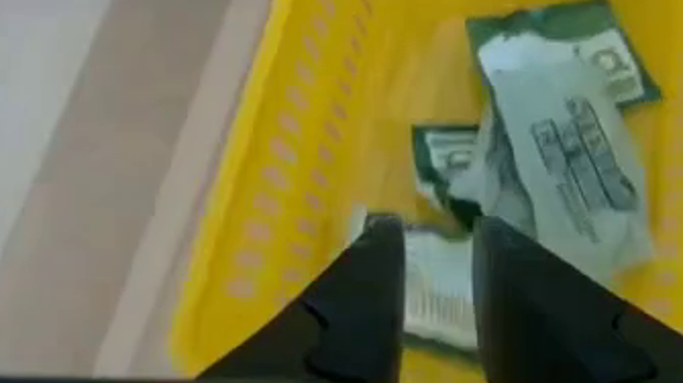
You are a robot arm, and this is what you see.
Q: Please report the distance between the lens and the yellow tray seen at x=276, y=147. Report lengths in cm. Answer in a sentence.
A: I'd say 16.0 cm.
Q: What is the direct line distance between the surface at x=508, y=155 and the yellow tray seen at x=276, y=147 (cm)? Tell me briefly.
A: Approximately 6.3 cm.
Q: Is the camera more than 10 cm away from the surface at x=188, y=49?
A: yep
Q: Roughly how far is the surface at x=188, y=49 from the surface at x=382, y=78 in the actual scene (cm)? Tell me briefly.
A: 6.8 cm or so.
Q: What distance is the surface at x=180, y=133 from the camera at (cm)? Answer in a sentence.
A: Its depth is about 21.4 cm.
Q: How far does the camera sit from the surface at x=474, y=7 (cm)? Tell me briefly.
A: Estimated at 20.4 cm.
